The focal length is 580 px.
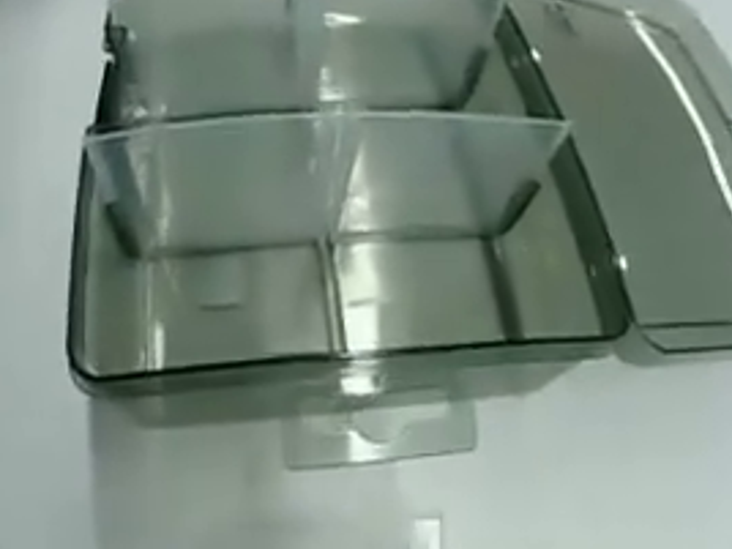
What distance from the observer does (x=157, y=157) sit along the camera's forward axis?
4.96 inches

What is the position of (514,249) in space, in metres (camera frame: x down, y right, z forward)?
(-0.008, 0.043, 0.165)

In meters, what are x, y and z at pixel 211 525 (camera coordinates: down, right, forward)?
(0.060, -0.037, 0.128)

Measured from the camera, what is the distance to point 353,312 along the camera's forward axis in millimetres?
158

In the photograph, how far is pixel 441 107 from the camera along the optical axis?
0.654 feet

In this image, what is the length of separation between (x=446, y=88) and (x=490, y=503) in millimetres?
141

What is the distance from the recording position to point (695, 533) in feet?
0.469

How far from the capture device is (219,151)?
130 mm

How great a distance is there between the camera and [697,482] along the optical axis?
0.151 meters

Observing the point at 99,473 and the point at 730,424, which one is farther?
the point at 730,424

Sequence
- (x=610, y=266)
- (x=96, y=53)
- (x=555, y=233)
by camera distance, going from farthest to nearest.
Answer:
(x=96, y=53) > (x=555, y=233) > (x=610, y=266)

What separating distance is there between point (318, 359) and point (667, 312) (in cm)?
10.0

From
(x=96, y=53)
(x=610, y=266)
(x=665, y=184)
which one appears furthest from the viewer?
(x=96, y=53)

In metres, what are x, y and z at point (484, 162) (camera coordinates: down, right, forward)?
(-0.029, 0.030, 0.144)

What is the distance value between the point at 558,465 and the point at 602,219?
6.7cm

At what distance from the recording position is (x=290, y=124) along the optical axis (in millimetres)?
125

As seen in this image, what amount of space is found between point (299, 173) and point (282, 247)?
2.9cm

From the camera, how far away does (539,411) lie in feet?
0.504

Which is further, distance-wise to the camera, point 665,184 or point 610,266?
point 665,184

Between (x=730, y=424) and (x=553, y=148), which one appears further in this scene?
(x=730, y=424)

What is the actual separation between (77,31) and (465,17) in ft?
0.493

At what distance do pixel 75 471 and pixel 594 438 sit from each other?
0.468ft

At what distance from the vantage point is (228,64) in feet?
0.641
